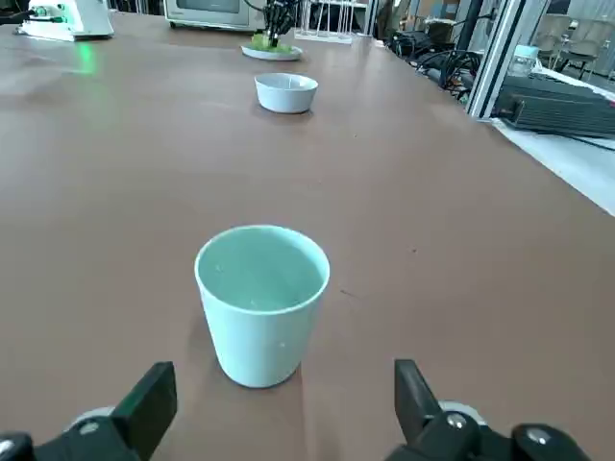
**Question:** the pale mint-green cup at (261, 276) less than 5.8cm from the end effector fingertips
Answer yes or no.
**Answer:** no

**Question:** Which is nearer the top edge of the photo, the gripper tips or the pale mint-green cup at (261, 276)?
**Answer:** the pale mint-green cup at (261, 276)

